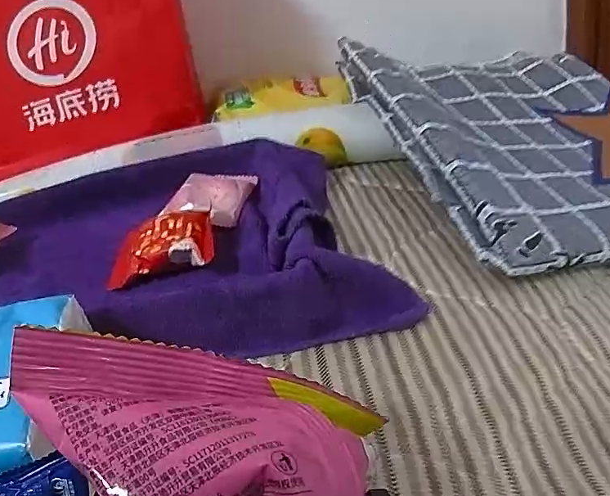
1. What's the depth to the point at 410,177? Reply in plain English.
The distance between the lens and the point at 410,177 is 0.403 meters.
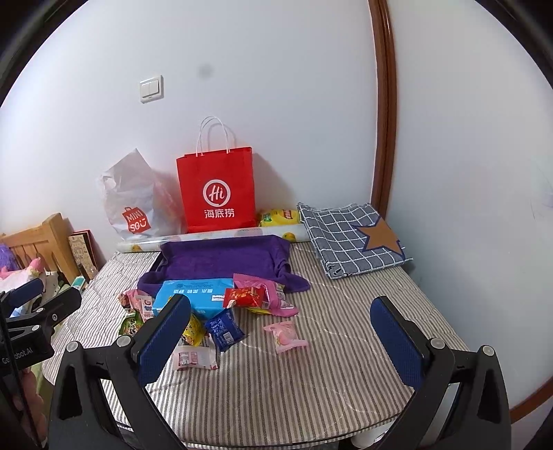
2. What's the depth to the point at 392,196? Reply in plain English.
The distance between the lens and the point at 392,196 is 0.696 meters.
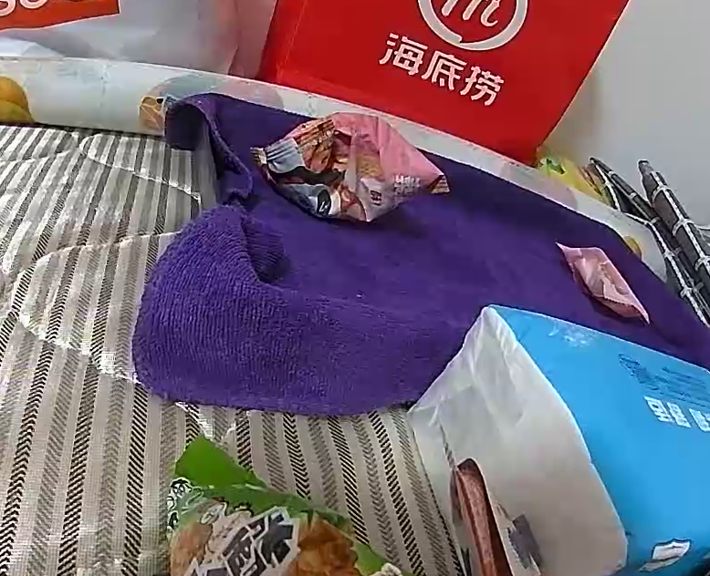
3. What's the depth to the point at 390,253? Reply in plain English.
The distance between the lens and the point at 390,253 is 0.288 meters.
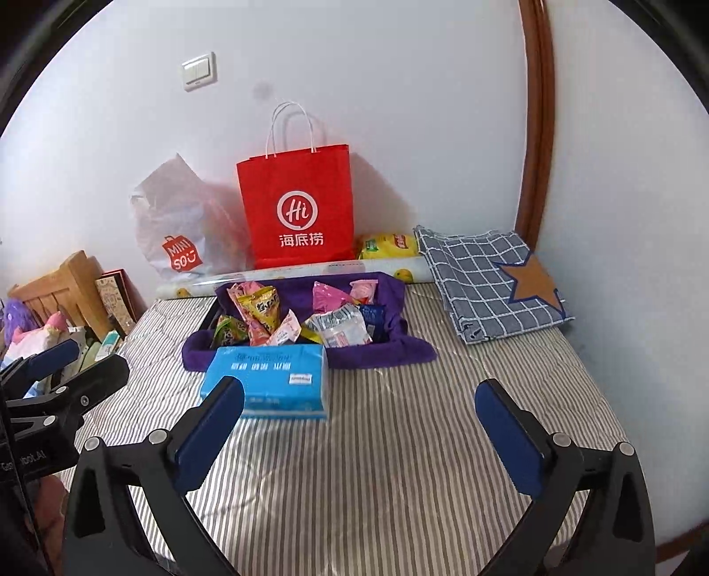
4. What's the depth to the point at 233,105? Reply in plain English.
The distance between the lens and the point at 233,105 is 0.442 meters.
